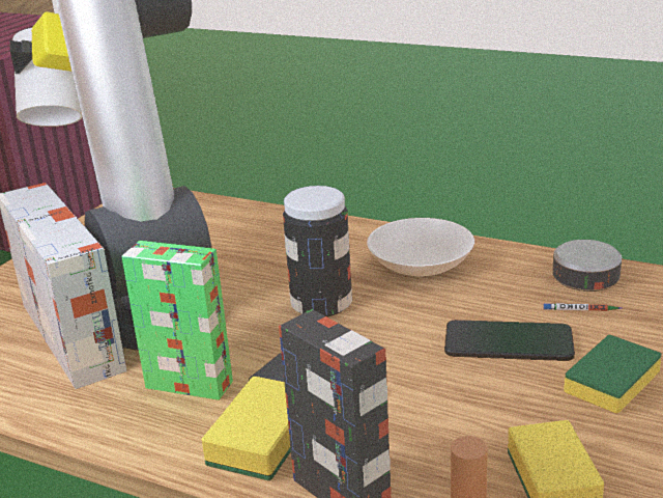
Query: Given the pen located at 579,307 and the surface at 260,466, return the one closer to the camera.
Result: The surface at 260,466 is closer to the camera.
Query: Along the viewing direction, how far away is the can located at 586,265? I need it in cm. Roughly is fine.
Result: Close to 116 centimetres.
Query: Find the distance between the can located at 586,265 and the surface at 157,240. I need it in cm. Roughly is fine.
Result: Just about 53 centimetres.
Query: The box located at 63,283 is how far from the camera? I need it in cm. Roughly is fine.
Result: It's 99 centimetres away.
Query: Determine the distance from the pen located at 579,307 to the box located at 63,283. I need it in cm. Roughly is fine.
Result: 60 centimetres or so.
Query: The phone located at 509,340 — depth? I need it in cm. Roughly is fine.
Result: Its depth is about 107 centimetres.
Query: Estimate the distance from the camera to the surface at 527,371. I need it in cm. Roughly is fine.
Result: Approximately 102 centimetres.
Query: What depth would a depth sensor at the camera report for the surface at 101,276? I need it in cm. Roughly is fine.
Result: Estimated at 101 centimetres.
